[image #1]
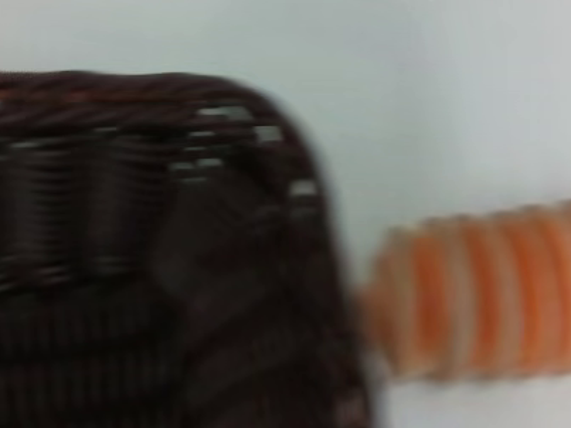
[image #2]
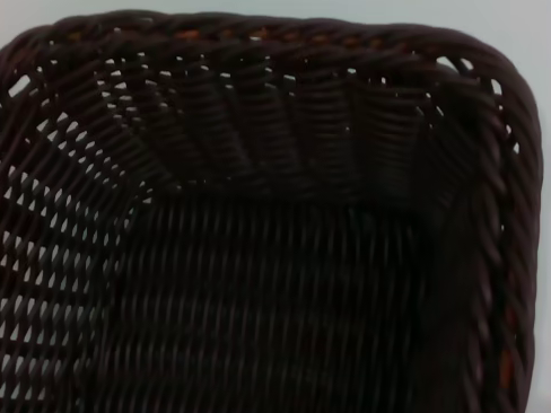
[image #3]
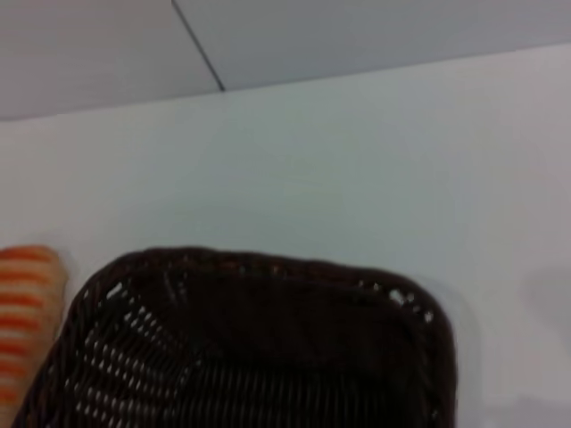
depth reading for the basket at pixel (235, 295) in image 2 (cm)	28.1
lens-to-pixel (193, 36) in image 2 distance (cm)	22.3
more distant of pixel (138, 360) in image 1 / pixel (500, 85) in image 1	pixel (500, 85) in image 1
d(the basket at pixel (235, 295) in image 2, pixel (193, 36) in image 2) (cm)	11.0
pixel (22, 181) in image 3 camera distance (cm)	48.3
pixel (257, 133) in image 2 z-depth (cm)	25.5
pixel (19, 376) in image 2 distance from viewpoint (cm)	26.1
